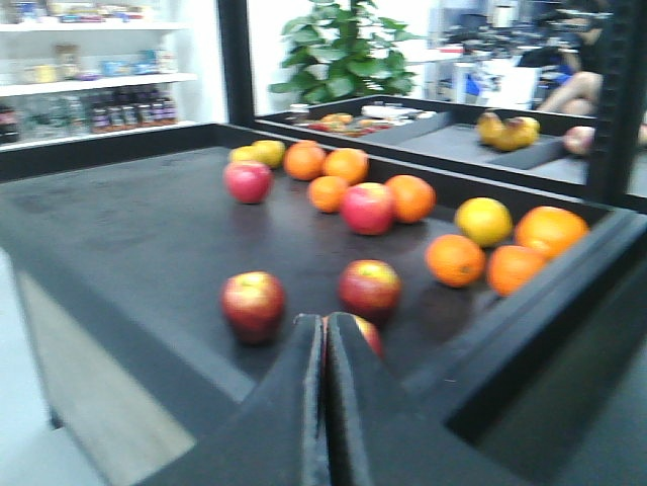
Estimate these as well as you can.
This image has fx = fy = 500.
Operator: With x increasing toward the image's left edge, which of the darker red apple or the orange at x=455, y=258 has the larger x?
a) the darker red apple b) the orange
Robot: a) the darker red apple
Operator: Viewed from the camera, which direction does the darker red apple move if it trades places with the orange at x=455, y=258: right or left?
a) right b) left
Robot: a) right
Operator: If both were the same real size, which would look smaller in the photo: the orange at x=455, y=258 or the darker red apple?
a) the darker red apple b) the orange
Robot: a) the darker red apple
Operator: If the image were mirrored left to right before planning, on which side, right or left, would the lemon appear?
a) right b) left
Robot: b) left
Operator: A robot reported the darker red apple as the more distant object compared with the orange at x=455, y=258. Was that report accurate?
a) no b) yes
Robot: b) yes
